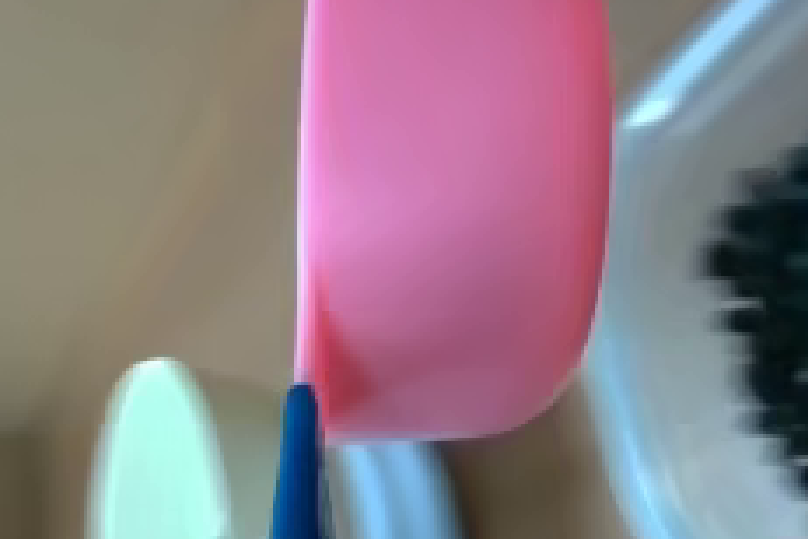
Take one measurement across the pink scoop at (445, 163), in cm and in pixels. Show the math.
True size ≈ 3.4 cm
Opposite edges: (303, 159), (607, 169)
Size in the image = sqrt((607 - 303)^2 + (169 - 159)^2) = 304 px
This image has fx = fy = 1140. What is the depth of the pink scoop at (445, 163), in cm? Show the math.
Distance from the camera = focal length * true size / size in the image = 1140 * 3.4 / 304 = 12.8 cm
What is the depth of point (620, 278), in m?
0.251
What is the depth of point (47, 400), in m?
1.154
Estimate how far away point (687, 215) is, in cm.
25.3
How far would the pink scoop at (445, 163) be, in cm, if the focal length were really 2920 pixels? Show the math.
Distance from the camera = focal length * true size / size in the image = 2920 * 3.4 / 304 = 32.7 cm
